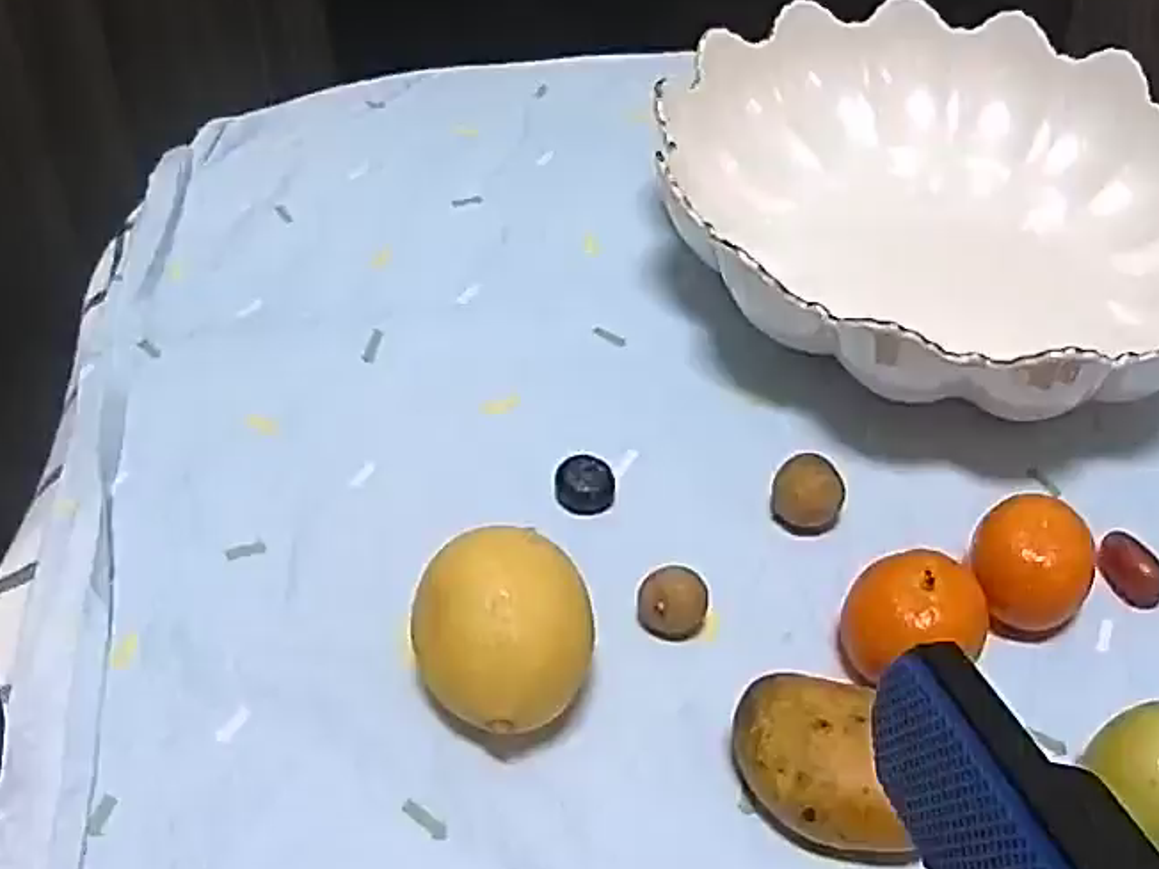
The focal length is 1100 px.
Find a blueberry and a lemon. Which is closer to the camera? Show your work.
Blueberry: at (585, 482), depth: about 37.9 cm
Lemon: at (500, 633), depth: about 29.1 cm
Depths: 29.1 < 37.9
Answer: lemon
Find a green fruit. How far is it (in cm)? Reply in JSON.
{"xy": [1158, 772], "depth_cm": 23.2}
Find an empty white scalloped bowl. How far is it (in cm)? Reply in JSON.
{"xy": [967, 221], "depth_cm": 48.0}
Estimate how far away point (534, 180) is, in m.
0.540
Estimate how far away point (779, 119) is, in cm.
50.9
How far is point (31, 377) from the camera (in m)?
0.745
